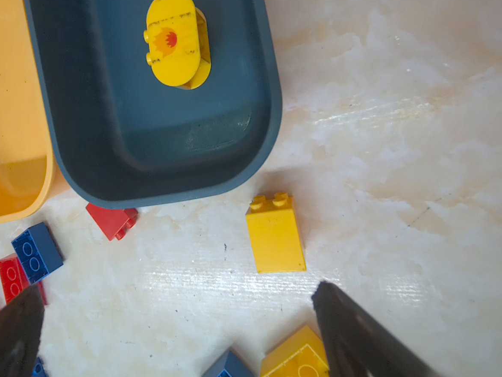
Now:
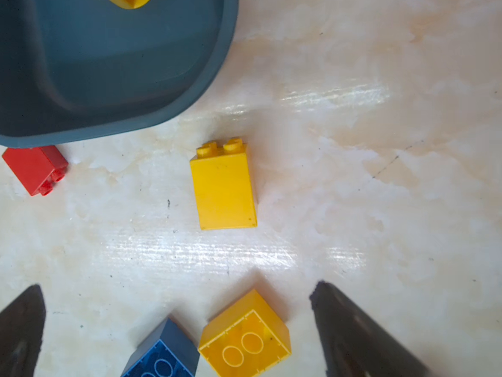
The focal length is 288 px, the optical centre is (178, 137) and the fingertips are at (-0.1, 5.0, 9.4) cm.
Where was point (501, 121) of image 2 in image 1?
out of view
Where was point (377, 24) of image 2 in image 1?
[398, 96]
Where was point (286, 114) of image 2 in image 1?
[324, 172]
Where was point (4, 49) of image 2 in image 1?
[91, 127]
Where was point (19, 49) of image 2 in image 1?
[100, 124]
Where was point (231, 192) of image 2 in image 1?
[282, 240]
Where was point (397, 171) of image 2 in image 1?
[430, 220]
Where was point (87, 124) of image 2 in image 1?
[165, 192]
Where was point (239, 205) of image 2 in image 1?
[289, 251]
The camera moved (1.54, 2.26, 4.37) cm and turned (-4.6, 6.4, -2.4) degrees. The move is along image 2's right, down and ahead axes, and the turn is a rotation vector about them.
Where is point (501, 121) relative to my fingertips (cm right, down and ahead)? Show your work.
In image 1: out of view, so can't triangulate
Estimated depth ≈ 14.5 cm
Right of the camera = (x - centre x) * depth / focal length = (501 - 178) * 14.5 / 288 = 16.3 cm
Down from the camera = (y - centre y) * depth / focal length = (121 - 137) * 14.5 / 288 = -0.8 cm
From the fingertips = (right, down, depth) - fingertips = (16.3, -0.8, 14.5) - (-0.1, 5.0, 9.4) = (16.4, -5.8, 5.1) cm
Between the fingers? no
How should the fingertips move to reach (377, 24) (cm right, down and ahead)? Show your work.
In image 1: (398, 96)
Lens distortion: small
Without the rotation = (398, 96) rotated by (4.6, -6.4, 2.4) degrees = (355, 84)
Disparity in y = 84 - 24 = 60 px
Pixels from centre = 84 - 137 = -53 px
Depth = (focal length * move down - pixels from centre * move ahead) / disparity = (288 * 2.26 - (-53) * 4.37) / 60 = (650.88 - (-231.61)) / 60 = 882.49 / 60 = 14.7 cm
Right of the camera ≈ 10.1 cm
Down from the camera ≈ -5.4 cm
From the fingertips = (right, down, depth) - fingertips = (10.1, -5.4, 14.7) - (-0.1, 5.0, 9.4) = (10.2, -10.4, 5.3) cm
Between the fingers? no
